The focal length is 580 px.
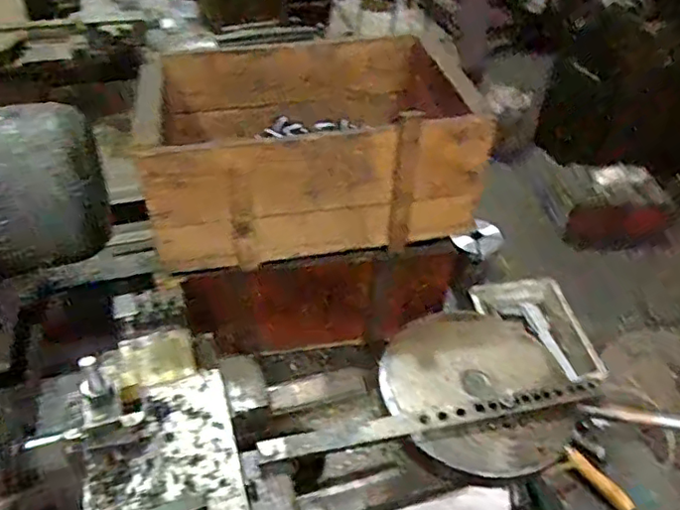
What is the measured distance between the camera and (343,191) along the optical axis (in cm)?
61.0

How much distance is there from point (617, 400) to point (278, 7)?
1.227 m

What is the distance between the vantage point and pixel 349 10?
1304 mm

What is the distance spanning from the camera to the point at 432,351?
61.0 centimetres

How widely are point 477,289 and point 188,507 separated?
53.6 cm

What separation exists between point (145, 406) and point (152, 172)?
0.210m

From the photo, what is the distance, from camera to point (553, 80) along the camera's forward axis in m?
2.468

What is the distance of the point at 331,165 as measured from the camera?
1.916 feet

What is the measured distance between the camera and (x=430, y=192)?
63.9cm

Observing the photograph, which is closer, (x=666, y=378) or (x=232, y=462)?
(x=232, y=462)

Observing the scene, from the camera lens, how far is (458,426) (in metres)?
0.547

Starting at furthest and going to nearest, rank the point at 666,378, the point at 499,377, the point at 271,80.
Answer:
the point at 666,378 → the point at 271,80 → the point at 499,377

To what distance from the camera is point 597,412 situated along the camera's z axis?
1.867 feet

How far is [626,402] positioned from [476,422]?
105.4 centimetres

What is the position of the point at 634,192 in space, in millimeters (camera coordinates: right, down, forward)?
(1088, -229, 2152)

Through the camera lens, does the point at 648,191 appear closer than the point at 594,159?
Yes

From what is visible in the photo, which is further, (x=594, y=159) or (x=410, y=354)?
(x=594, y=159)

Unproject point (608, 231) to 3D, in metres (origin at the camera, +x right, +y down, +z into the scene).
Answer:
(0.948, -0.083, 2.063)

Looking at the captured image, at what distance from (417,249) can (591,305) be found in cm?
157.4

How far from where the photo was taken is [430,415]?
1.777ft

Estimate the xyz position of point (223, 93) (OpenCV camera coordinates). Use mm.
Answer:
(-154, -213, 772)

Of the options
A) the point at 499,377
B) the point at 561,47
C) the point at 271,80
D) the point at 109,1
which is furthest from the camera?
the point at 561,47

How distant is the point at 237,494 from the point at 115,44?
1029mm
